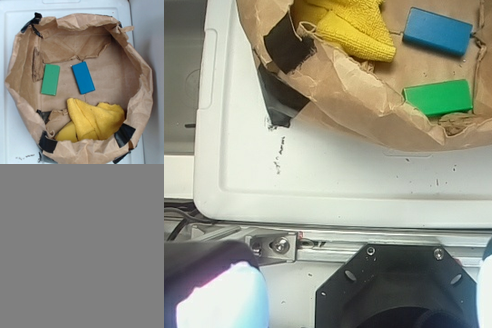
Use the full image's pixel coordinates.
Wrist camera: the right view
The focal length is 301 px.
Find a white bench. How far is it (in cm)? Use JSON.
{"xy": [402, 186], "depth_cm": 28.2}
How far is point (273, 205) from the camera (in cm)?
28.1
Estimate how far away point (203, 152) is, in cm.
28.7
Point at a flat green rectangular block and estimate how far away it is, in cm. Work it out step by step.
Location: (438, 97)
Edge pixels: (435, 82), (440, 115)
Apparent size = sqrt((440 - 435)^2 + (115 - 82)^2) = 33 px
Real size ≈ 3.2 cm
Depth = focal length * real size / apparent size = 301 * 3.2 / 33 = 29.2 cm
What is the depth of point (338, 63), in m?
0.167
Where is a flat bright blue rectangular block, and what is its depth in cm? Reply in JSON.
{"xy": [438, 30], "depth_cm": 27.6}
